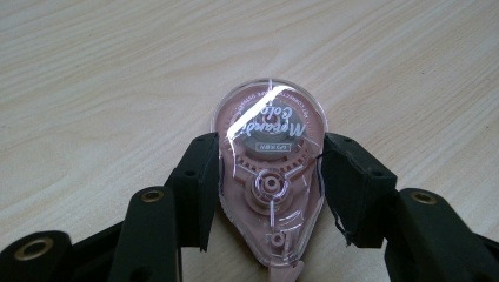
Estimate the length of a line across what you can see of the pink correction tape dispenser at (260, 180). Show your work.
Actual span ~ 3.8 cm
Edge pixels: (220, 180), (321, 180)
Apparent span = 321 - 220 = 101 px
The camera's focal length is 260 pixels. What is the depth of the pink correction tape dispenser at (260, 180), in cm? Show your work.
Depth = focal length * actual span / apparent span = 260 * 3.8 / 101 = 9.8 cm
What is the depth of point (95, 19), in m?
0.168
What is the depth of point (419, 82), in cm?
14.1
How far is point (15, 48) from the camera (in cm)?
15.5
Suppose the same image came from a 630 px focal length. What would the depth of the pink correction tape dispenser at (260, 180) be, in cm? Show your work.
Depth = focal length * actual span / apparent span = 630 * 3.8 / 101 = 23.7 cm
